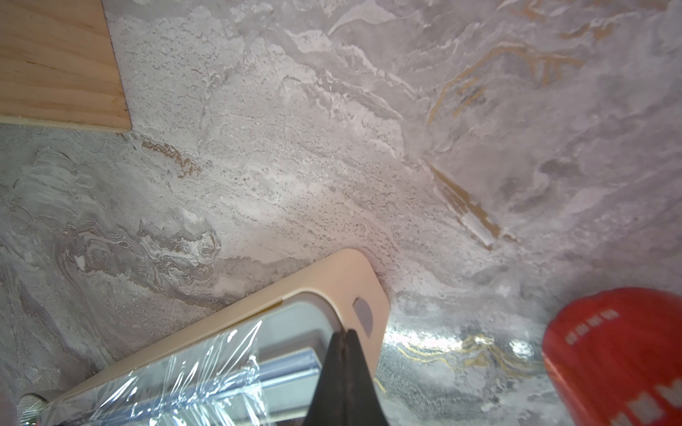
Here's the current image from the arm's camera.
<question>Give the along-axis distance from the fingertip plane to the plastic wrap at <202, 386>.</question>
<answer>Roughly 0.009 metres</answer>
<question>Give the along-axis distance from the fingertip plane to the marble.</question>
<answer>Roughly 0.066 metres</answer>
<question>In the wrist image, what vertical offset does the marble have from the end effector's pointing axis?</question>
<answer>0.063 metres up</answer>
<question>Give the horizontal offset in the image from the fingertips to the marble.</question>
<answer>0.060 metres to the right</answer>
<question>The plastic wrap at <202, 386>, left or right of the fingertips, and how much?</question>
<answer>0.073 metres to the left</answer>
